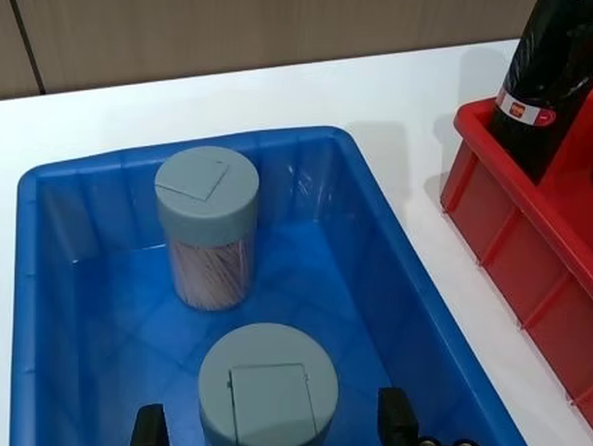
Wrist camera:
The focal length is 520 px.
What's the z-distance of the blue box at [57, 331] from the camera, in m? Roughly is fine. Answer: 0.22
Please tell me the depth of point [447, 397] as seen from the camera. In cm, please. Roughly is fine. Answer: 21
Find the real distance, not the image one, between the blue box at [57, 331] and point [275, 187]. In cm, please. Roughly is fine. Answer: 14
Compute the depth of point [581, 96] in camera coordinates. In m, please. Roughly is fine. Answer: 0.28
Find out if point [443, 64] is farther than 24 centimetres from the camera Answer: yes
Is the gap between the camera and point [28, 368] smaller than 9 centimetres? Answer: no
